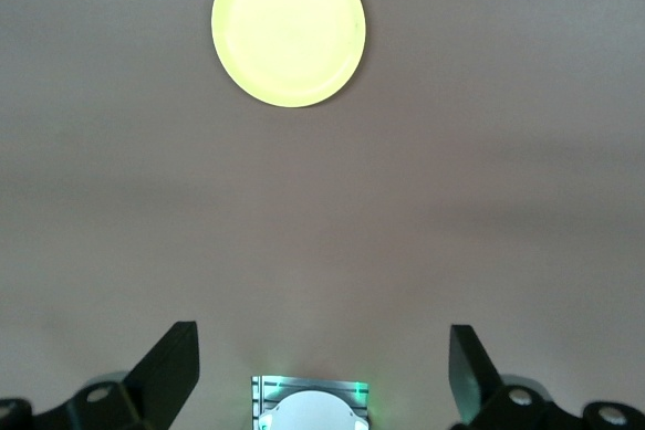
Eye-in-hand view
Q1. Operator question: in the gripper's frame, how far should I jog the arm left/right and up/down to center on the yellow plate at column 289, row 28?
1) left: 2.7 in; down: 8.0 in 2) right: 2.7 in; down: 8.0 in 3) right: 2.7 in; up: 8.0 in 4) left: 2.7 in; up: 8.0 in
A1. 4) left: 2.7 in; up: 8.0 in

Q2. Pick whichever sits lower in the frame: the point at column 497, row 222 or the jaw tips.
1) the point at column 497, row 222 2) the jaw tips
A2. 2) the jaw tips

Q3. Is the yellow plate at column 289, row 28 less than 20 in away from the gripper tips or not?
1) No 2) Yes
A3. 2) Yes

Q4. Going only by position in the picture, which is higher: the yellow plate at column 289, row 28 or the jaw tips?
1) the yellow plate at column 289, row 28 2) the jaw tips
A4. 1) the yellow plate at column 289, row 28

